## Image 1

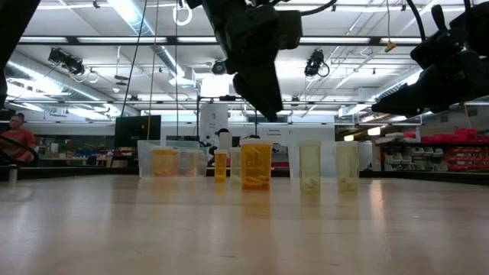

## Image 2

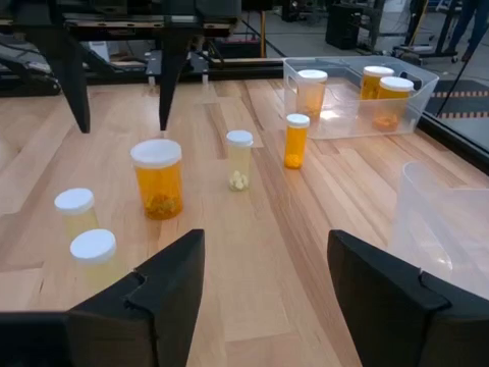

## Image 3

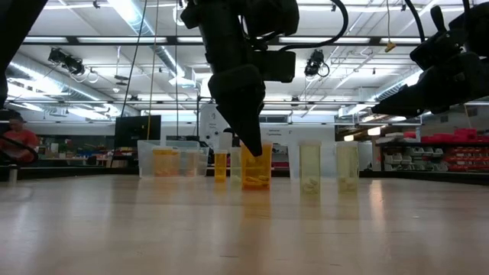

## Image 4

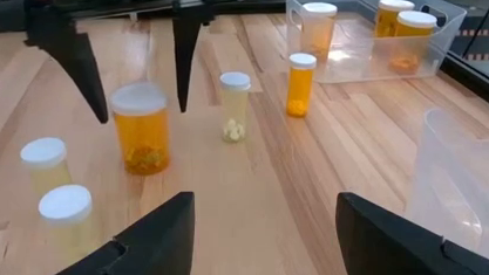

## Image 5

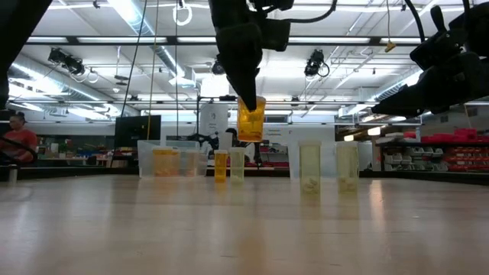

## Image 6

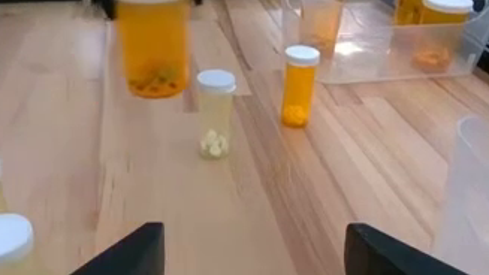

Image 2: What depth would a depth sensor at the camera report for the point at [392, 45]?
about 4.4 meters
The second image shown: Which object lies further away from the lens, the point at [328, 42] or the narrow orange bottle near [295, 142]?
the point at [328, 42]
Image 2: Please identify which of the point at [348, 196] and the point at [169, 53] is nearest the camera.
the point at [169, 53]
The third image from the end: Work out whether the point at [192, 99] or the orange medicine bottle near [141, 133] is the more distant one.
the point at [192, 99]
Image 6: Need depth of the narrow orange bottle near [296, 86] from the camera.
about 0.4 meters
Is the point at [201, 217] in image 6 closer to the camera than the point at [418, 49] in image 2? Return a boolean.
true
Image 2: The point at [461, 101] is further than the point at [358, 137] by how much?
about 2.7 meters
